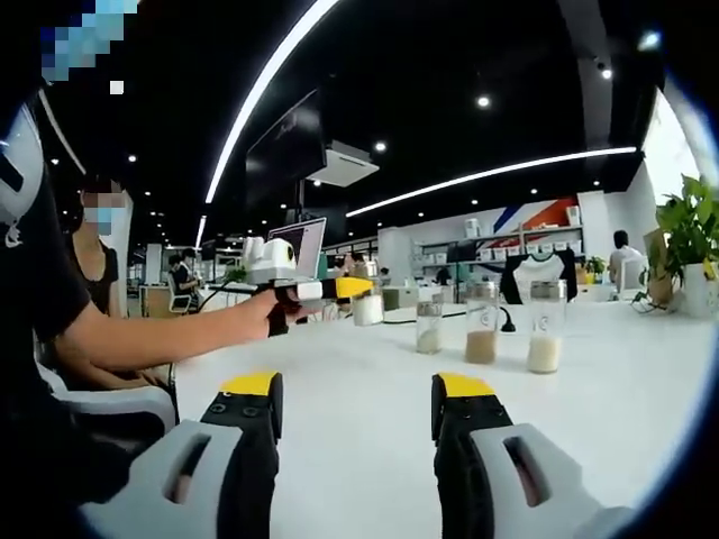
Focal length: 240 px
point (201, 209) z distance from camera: 4.87 m
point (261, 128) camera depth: 2.72 m
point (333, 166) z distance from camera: 3.18 m
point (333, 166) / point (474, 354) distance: 3.33 m
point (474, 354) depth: 0.31 m
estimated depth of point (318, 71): 1.85 m
